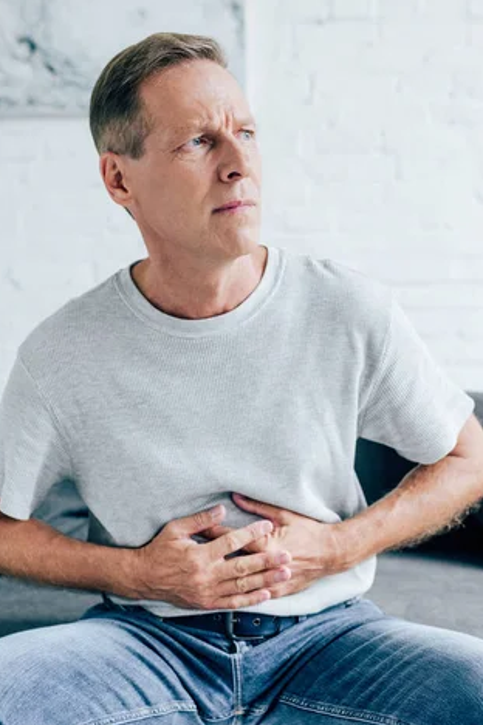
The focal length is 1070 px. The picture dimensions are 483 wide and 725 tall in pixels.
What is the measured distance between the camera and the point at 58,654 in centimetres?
130

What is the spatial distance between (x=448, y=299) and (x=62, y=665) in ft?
5.15

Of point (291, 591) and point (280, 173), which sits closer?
point (291, 591)

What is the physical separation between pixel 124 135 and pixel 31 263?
1150 millimetres

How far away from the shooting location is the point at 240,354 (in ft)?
4.78

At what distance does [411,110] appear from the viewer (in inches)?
100

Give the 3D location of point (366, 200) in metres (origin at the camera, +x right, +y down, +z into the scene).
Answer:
(0.30, -0.39, 2.57)

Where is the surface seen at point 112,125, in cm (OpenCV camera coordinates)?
(-19, -34, 154)

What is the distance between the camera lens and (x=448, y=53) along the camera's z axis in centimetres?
254

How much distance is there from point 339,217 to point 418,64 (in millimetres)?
402

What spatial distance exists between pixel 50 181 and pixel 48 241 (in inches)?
5.8

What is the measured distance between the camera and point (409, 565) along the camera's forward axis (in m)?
2.11

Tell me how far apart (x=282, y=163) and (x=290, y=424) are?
1278 millimetres

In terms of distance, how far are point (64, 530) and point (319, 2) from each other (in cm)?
137

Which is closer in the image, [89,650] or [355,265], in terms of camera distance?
[89,650]

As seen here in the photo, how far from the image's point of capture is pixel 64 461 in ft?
4.95

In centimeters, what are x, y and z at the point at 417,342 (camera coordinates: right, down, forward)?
(24, -3, 148)

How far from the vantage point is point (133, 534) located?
4.78ft

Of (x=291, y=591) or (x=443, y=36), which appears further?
(x=443, y=36)

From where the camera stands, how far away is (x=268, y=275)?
1511 millimetres

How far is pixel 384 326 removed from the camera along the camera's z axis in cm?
145
